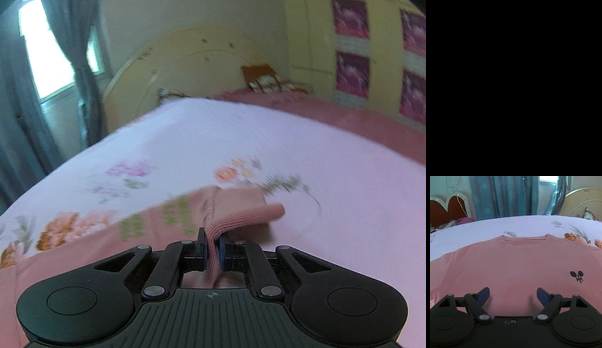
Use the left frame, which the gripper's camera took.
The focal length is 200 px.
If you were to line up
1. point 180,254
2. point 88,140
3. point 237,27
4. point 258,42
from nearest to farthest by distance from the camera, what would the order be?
point 180,254 → point 88,140 → point 237,27 → point 258,42

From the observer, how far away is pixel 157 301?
0.174ft

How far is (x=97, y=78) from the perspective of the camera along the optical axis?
3.214 ft

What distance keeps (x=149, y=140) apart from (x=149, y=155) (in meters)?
0.069

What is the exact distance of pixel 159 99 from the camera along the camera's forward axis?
1.246 metres

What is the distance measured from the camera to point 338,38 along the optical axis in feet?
4.177

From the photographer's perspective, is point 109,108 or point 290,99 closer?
point 109,108

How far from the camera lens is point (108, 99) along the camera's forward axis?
1048 millimetres

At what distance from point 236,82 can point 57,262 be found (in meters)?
1.738

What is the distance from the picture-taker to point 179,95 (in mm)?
1241

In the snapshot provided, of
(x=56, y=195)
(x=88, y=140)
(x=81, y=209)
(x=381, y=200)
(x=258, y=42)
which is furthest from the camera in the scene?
(x=258, y=42)

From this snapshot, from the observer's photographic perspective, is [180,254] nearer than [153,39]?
Yes

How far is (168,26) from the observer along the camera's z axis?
1.065 metres

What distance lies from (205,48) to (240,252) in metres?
1.588

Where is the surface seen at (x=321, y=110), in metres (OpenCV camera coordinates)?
(0.823, -0.562, 1.267)

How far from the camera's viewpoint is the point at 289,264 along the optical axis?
0.072 metres

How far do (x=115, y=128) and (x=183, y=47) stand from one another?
74.7 centimetres

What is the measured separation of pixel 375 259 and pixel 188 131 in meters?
0.394

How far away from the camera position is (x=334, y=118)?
1144 mm

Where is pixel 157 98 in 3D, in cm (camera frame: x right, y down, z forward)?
(-38.3, -59.9, 124.7)

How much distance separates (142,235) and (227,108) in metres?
0.387

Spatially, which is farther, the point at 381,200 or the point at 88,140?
the point at 88,140

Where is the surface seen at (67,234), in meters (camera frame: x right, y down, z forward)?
(-0.225, 0.075, 0.239)
